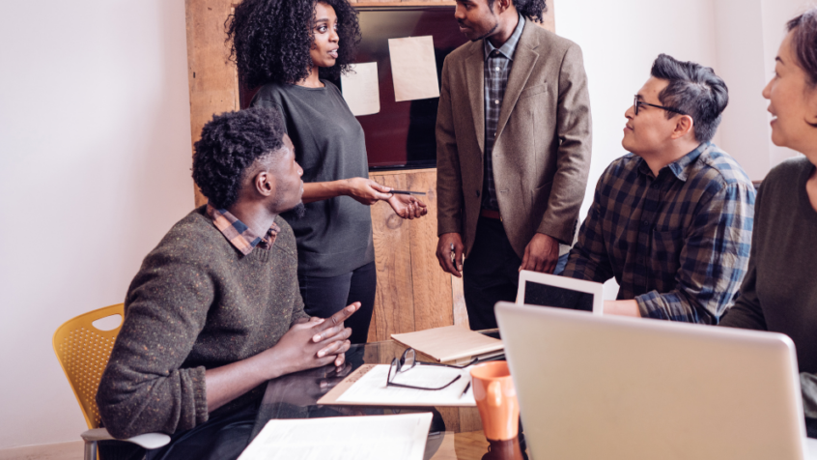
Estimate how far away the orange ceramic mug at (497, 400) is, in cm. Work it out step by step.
Edges: (487, 361), (506, 440)
Actual size ≈ 12.2 cm
Size in the image = √((506 - 487)² + (440 - 361)²) = 81 px
Focal length ≈ 650 px
Depth = focal length · actual size / size in the image = 650 · 12.2 / 81 = 97.9 cm
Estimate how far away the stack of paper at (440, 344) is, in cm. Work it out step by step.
Edges: (391, 336), (503, 347)
Actual size ≈ 24.1 cm
Size in the image = √((503 - 391)² + (347 - 336)²) = 113 px
Depth = focal length · actual size / size in the image = 650 · 24.1 / 113 = 138.6 cm
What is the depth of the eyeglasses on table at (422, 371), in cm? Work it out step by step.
Edges: (390, 365), (461, 374)
Actual size ≈ 14.2 cm
Size in the image = √((461 - 390)² + (374 - 365)²) = 72 px
Depth = focal length · actual size / size in the image = 650 · 14.2 / 72 = 128.2 cm
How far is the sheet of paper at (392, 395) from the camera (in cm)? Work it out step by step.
Edges: (318, 401), (475, 404)
Actual size ≈ 28.2 cm
Size in the image = √((475 - 318)² + (404 - 401)²) = 157 px
Depth = focal length · actual size / size in the image = 650 · 28.2 / 157 = 116.8 cm
